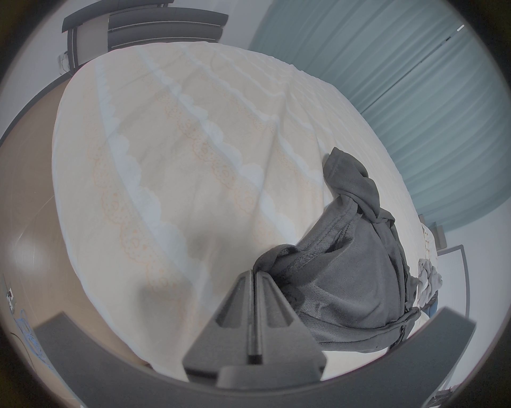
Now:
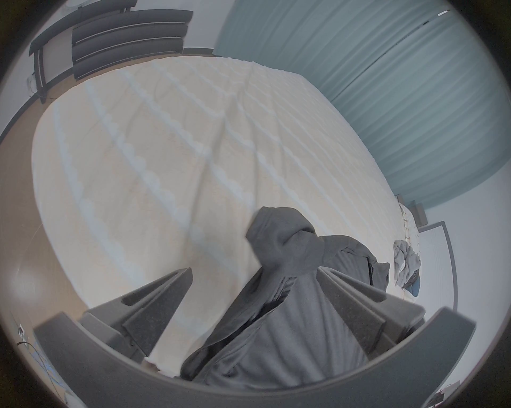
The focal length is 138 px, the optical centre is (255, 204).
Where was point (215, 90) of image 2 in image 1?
[268, 77]
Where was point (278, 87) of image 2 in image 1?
[318, 90]
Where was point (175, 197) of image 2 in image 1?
[241, 155]
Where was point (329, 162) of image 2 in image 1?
[370, 165]
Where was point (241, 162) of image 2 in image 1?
[304, 141]
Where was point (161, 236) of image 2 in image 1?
[219, 196]
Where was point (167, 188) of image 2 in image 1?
[231, 143]
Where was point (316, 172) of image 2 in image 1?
hidden
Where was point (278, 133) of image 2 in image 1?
[328, 126]
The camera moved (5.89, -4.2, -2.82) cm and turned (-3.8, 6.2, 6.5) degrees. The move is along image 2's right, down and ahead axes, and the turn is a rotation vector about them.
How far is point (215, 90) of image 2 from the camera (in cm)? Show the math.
In image 1: (268, 77)
Lens distortion: too large to triangulate
Estimated depth: about 24.1 cm
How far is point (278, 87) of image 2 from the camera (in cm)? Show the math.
In image 1: (318, 90)
Lens distortion: too large to triangulate
Estimated depth: about 42.0 cm
